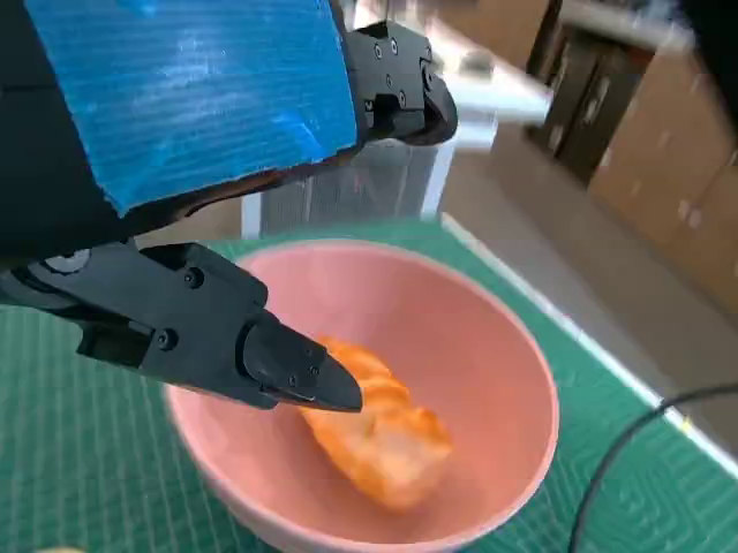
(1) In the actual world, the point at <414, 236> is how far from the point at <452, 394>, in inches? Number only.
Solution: 10.8
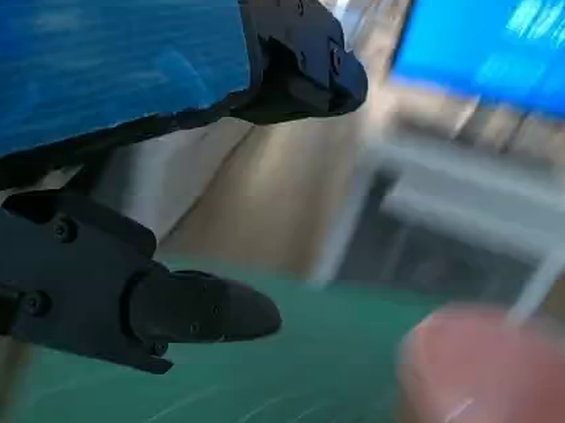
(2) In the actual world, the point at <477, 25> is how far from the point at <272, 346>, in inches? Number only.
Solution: 28.5
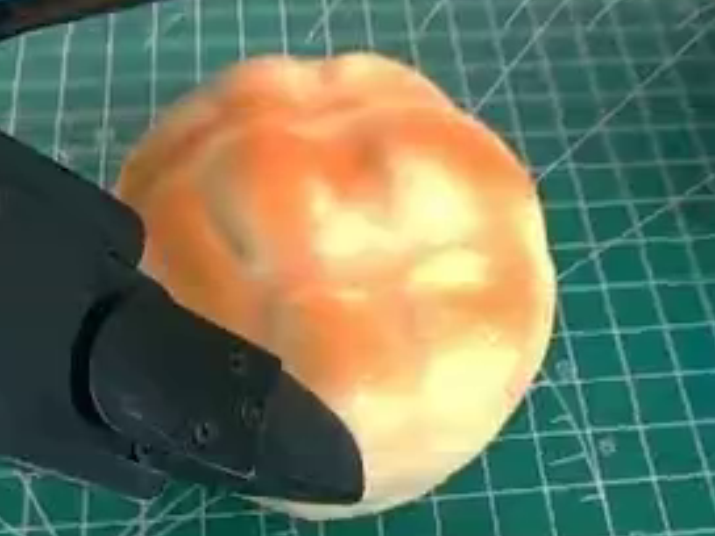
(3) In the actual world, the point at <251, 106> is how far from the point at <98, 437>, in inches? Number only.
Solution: 3.1
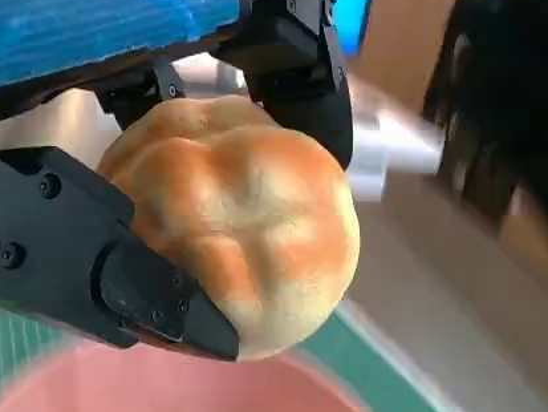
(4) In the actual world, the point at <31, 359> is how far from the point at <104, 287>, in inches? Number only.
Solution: 14.2
